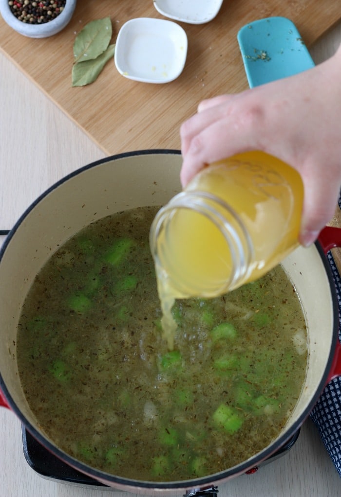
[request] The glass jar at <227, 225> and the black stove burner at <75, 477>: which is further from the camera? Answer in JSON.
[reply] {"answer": "black stove burner"}
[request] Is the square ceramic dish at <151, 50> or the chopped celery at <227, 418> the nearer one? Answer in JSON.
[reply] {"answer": "chopped celery"}
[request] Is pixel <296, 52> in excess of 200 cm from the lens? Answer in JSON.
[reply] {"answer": false}
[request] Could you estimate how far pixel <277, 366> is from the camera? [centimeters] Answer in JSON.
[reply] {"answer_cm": 72.5}
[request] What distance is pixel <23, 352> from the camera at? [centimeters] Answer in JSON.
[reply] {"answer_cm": 72.6}
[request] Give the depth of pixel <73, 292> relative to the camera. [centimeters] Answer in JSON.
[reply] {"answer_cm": 74.8}
